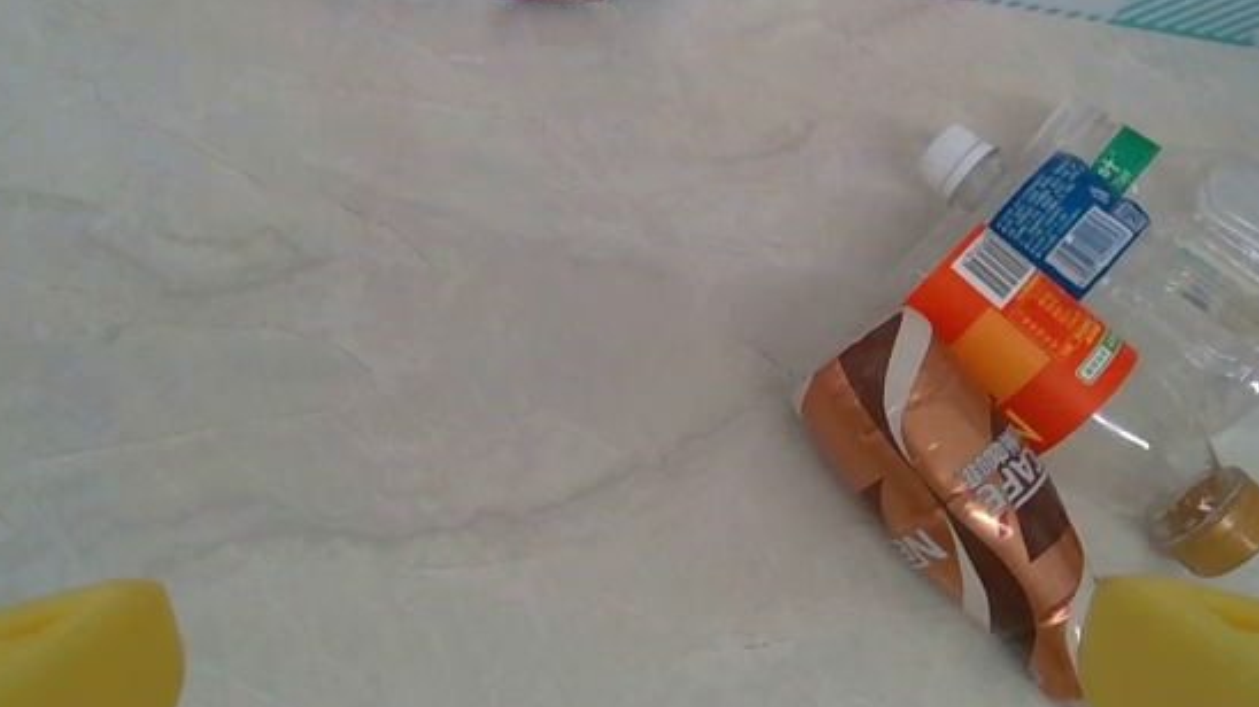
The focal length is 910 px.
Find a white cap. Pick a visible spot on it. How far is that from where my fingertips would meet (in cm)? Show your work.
Where the fingertips would meet: at (628, 628), depth ≈ 9.3 cm
White cap: at (959, 148), depth ≈ 39.0 cm
Ahead = object depth - fingertip depth = 39.0 - 9.3 = 29.7 cm
Right of the fingertips ≈ 14.6 cm
Down from the fingertips ≈ -9.6 cm
Straight-line distance = √(ahead² + right² + down²) = √(29.7² + 14.6² + (-9.6)²) = 34.5 cm
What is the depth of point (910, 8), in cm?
50.9
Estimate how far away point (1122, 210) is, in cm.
35.7
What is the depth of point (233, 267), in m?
0.367
